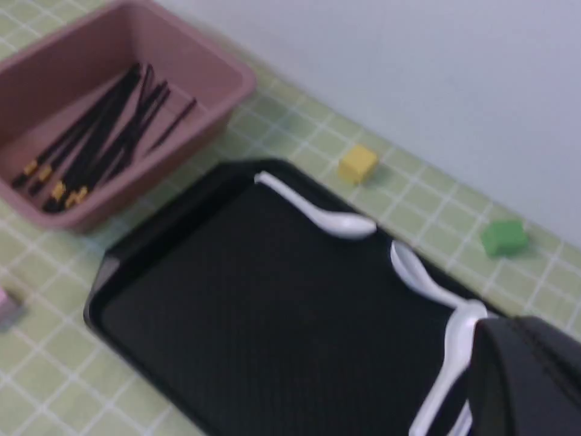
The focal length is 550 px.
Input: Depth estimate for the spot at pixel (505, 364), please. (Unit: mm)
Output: 97 millimetres
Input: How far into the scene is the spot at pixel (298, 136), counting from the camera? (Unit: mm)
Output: 678 millimetres
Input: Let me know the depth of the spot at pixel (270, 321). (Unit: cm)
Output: 55.2 centimetres
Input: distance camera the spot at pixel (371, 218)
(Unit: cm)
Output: 62.8 centimetres
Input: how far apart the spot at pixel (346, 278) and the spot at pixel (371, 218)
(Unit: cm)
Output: 8.4 centimetres
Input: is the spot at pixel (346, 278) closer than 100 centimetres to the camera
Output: Yes
